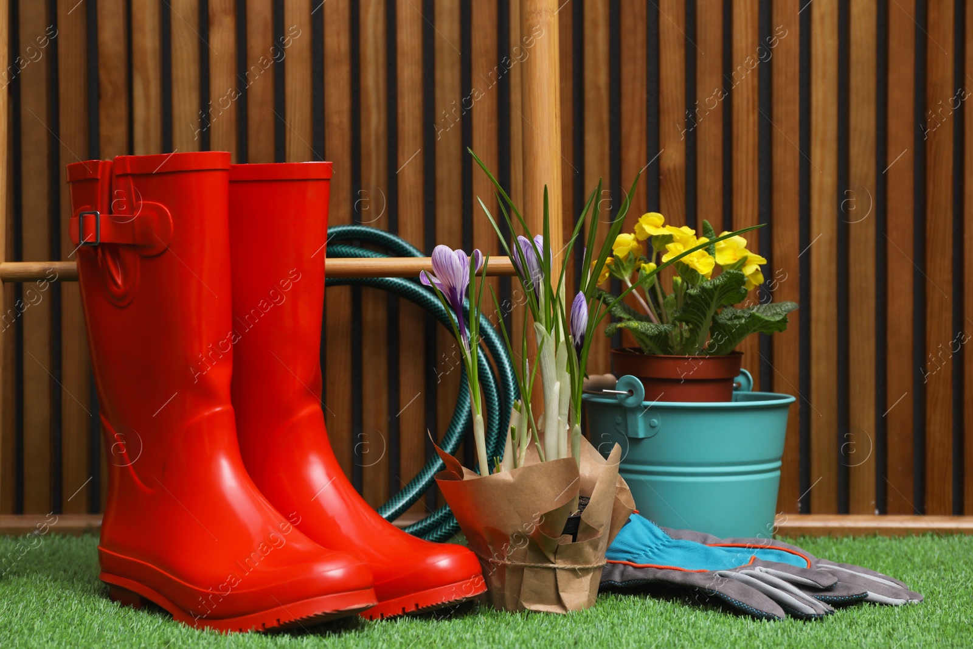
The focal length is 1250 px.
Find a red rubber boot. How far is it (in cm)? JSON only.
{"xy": [184, 410], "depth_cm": 90.8}
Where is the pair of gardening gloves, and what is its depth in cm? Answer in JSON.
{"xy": [744, 572], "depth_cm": 93.4}
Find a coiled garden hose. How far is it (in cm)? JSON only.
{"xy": [462, 410], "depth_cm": 117.7}
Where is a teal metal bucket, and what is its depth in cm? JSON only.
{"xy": [697, 455], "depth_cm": 106.1}
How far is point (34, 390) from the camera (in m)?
1.23
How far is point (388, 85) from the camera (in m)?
1.25
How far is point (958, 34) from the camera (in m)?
1.24
